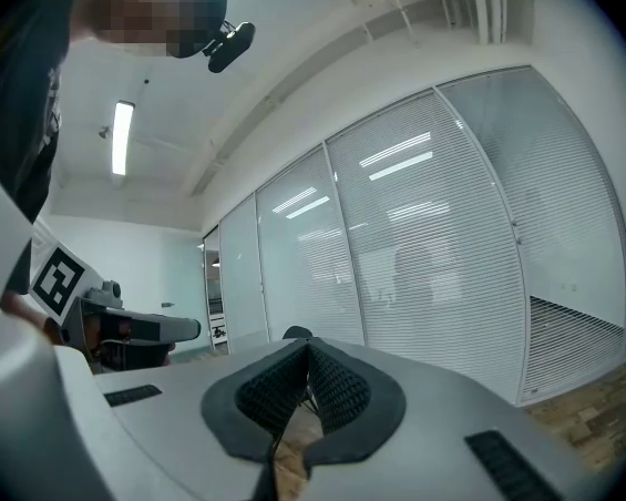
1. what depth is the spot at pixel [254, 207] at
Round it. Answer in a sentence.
From the viewpoint of this photo, the spot at pixel [254, 207] is 2.1 m away.
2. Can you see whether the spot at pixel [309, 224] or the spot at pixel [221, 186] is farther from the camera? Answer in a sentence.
Of the pair the spot at pixel [309, 224] and the spot at pixel [221, 186], the one farther out is the spot at pixel [221, 186].
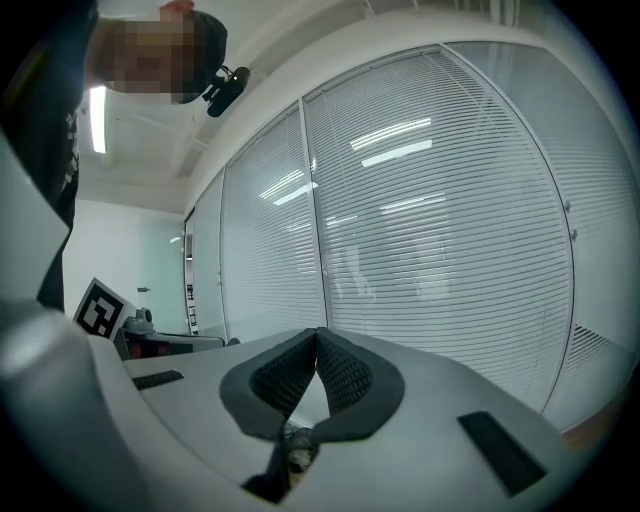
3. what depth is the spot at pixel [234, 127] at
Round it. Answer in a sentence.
From the viewpoint of this photo, the spot at pixel [234, 127] is 1.5 m away.
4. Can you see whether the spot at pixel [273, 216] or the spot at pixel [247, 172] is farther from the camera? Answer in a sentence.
Of the pair the spot at pixel [273, 216] and the spot at pixel [247, 172], the one farther out is the spot at pixel [247, 172].
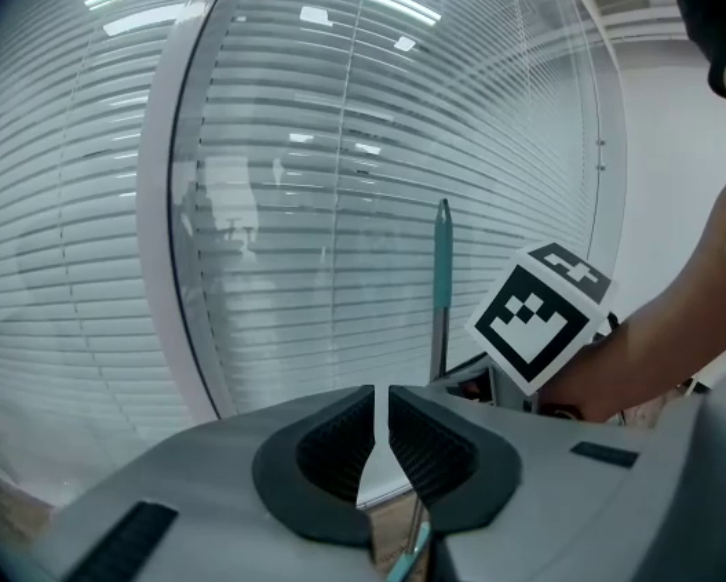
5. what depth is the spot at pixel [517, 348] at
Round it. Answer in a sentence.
From the viewpoint of this photo, the spot at pixel [517, 348] is 0.1 m away.
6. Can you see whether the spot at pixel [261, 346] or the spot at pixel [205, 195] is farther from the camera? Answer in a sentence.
Of the pair the spot at pixel [261, 346] and the spot at pixel [205, 195], the one farther out is the spot at pixel [261, 346].
